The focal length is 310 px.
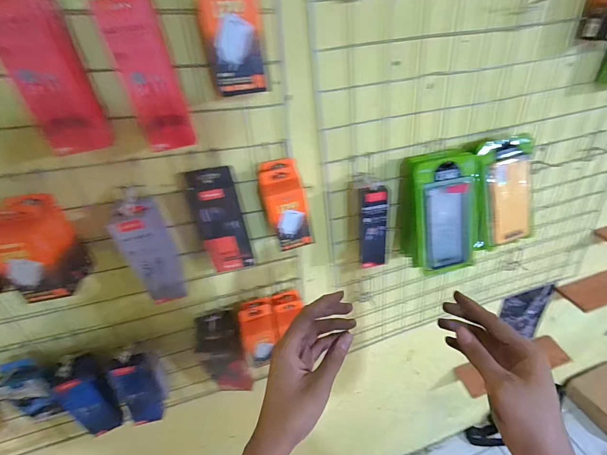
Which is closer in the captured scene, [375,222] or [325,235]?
[375,222]

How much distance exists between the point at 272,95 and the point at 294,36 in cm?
8.1

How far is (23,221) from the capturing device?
1.287ft

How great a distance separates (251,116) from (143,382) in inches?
20.18

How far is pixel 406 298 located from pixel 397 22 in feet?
1.947

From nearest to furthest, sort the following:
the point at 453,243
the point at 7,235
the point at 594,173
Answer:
the point at 7,235 → the point at 453,243 → the point at 594,173

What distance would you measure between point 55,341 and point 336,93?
618 mm

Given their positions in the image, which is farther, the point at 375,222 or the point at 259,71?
the point at 375,222

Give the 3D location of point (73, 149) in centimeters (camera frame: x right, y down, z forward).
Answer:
(-25.2, -8.7, 35.7)

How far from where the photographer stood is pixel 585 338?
1235mm

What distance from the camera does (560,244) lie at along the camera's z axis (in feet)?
2.620

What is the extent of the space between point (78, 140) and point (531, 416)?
52.4 cm

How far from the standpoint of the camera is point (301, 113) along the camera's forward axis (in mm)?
460

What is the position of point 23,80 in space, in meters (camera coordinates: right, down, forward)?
(-0.261, -0.139, 0.303)

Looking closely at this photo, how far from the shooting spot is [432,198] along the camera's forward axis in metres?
0.516

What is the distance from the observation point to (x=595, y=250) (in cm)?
83.7

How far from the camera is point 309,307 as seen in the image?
1.109 feet

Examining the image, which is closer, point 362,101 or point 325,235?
point 362,101

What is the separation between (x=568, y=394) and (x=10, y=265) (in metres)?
1.898

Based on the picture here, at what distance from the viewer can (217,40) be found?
313 millimetres

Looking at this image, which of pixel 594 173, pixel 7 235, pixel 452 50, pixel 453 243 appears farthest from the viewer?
pixel 594 173

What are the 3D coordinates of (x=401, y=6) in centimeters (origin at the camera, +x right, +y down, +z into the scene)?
(14.1, -31.5, 41.5)

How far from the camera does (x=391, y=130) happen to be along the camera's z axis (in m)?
0.509
